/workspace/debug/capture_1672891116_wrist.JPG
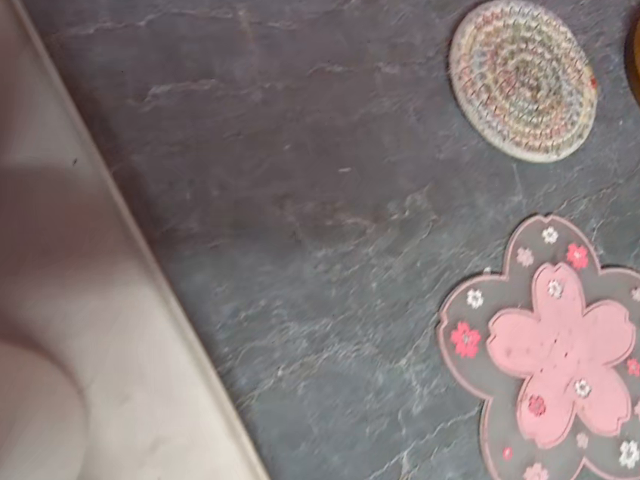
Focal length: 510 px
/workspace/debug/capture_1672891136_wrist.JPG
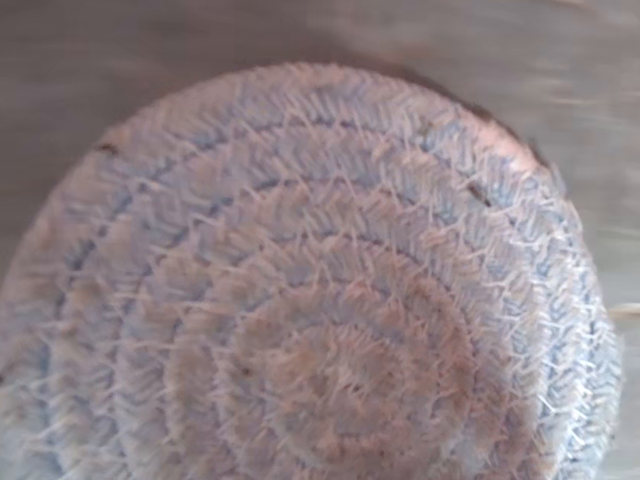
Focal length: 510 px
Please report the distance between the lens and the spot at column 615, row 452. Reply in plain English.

0.102m, roughly.

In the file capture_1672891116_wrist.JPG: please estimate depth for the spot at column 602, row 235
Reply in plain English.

It's roughly 0.296m from the lens.

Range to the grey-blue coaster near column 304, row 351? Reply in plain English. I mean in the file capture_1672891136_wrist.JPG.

Around 0.090m.

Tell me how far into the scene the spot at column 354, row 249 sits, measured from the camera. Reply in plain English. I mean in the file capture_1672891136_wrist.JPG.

It's about 0.087m away.

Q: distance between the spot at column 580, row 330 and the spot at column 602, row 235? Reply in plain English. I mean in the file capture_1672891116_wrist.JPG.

Estimated: 0.063m.

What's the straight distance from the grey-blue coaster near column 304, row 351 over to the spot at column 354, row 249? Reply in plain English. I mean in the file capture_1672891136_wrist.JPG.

Around 0.019m.

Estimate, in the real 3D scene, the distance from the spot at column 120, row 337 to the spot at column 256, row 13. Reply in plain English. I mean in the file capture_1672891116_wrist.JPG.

Straight line: 0.177m.

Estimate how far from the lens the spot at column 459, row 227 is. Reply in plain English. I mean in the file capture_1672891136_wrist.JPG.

I'd say 0.087m.

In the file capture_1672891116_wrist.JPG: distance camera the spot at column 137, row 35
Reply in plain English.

That's 0.300m.

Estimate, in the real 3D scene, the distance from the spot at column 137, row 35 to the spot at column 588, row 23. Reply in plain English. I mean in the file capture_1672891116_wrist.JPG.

Around 0.285m.

